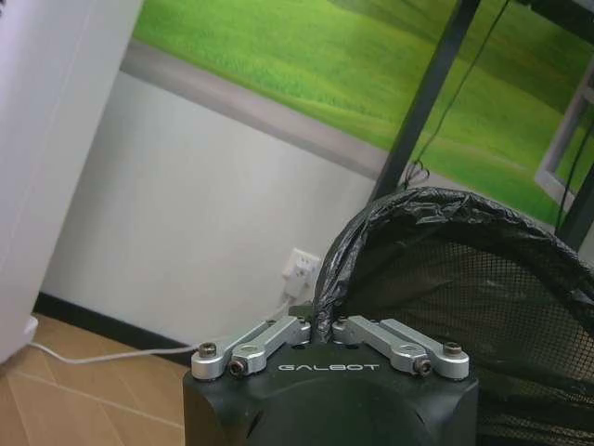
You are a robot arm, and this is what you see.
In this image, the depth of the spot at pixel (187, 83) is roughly 36.7 inches.
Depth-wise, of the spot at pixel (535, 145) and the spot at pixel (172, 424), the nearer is the spot at pixel (172, 424).
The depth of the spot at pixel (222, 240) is 39.2 inches.
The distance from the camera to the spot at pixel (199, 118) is 37.2 inches.
